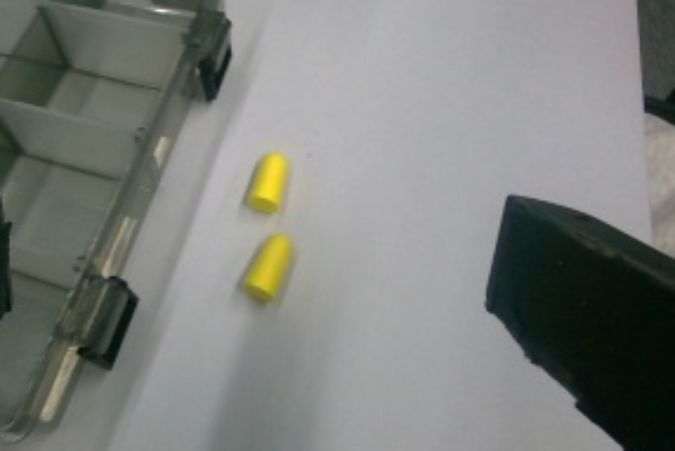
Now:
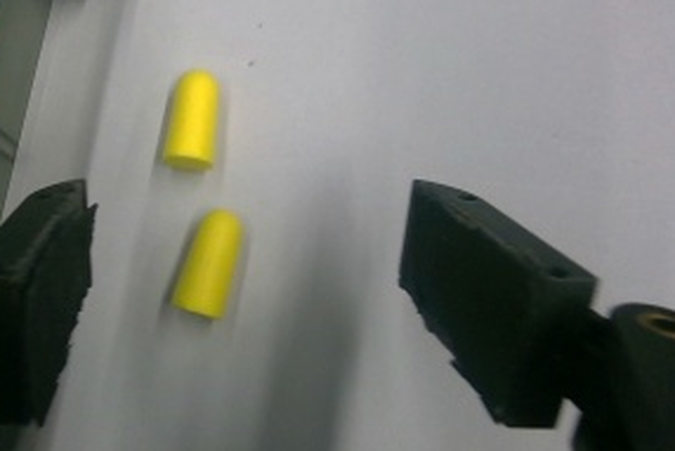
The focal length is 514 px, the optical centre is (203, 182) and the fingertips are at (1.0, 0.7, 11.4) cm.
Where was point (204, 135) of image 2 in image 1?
[276, 188]
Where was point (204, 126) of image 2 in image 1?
[276, 183]
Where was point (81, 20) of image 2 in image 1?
[207, 116]
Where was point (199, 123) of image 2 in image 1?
[273, 181]
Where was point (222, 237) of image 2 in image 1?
[279, 250]
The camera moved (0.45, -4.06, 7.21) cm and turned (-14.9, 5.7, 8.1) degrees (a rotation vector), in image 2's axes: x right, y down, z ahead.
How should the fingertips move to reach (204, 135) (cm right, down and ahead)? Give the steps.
Match in image 1: (276, 188)
Lens distortion: small
With the camera's turn undone = (276, 188) rotated by (14.9, -5.7, -8.1) degrees = (216, 45)
Parallax in y = 45 - 135 = -90 px
Pixels from centre = 45 - 182 = -137 px
Depth = (focal length * move down - pixels from centre * move ahead) / parallax = (514 * (-4.06) - (-137) * 7.21) / (-90) = (-2086.84 - (-987.77)) / (-90) = -1099.07 / (-90) = 12.2 cm
Right of the camera = (x - centre x) * depth / focal length = (204 - 203) * 12.2 / 514 = 0.0 cm
Down from the camera = (y - centre y) * depth / focal length = (135 - 182) * 12.2 / 514 = -1.1 cm
Offset = (right, down, depth) - fingertips = (0.0, -1.1, 12.2) - (1.0, 0.7, 11.4) = (-1.0, -1.8, 0.8) cm
Between the fingers? maybe
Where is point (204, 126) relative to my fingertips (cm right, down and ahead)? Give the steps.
Match in image 1: (276, 183)
Lens distortion: small
With the camera's turn undone = (276, 183) rotated by (14.9, -5.7, -8.1) degrees = (216, 40)
Parallax in y = 40 - 126 = -86 px
Pixels from centre = 40 - 182 = -142 px
Depth = (focal length * move down - pixels from centre * move ahead) / parallax = (514 * (-4.06) - (-142) * 7.21) / (-86) = (-2086.84 - (-1023.82)) / (-86) = -1063.02 / (-86) = 12.4 cm
Right of the camera = (x - centre x) * depth / focal length = (204 - 203) * 12.4 / 514 = 0.0 cm
Down from the camera = (y - centre y) * depth / focal length = (126 - 182) * 12.4 / 514 = -1.4 cm
Offset = (right, down, depth) - fingertips = (0.0, -1.4, 12.4) - (1.0, 0.7, 11.4) = (-1.0, -2.1, 1.0) cm
Between the fingers? no
